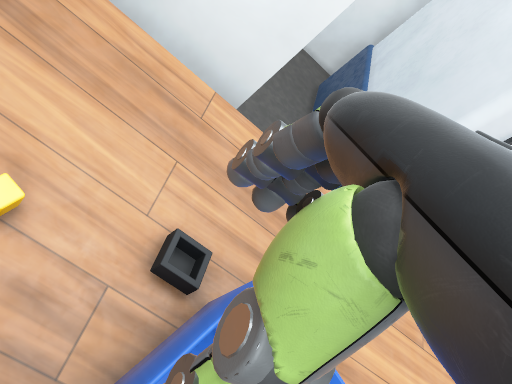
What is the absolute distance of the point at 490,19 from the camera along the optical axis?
183.5 centimetres

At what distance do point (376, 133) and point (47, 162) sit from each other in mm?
563

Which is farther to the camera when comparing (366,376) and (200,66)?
(200,66)

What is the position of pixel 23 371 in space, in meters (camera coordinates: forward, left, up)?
(0.465, 0.236, -0.182)

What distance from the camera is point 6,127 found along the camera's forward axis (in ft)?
1.868

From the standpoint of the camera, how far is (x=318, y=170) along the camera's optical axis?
0.591ft

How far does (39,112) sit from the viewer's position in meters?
0.608

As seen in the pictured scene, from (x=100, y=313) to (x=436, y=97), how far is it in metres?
1.616

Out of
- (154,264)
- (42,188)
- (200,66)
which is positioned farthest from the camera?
(200,66)

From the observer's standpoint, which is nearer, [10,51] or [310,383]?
[310,383]

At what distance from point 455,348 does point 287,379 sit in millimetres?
43

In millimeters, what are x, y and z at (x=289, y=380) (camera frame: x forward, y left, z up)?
(101, -7, -42)

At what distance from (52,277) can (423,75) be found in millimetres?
1849

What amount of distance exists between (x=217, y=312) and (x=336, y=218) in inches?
17.85

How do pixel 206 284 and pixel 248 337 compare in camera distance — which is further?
pixel 206 284

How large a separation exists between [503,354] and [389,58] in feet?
8.302

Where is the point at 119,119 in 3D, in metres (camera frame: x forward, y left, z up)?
(0.691, 0.206, 0.110)

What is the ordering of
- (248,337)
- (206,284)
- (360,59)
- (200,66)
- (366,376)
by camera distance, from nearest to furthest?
(248,337) → (206,284) → (366,376) → (200,66) → (360,59)

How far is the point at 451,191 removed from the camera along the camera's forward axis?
7.6cm

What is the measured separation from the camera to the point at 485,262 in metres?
0.065

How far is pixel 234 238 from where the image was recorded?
0.734m

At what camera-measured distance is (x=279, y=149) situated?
16.3 centimetres

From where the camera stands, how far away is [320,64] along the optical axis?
3156 mm
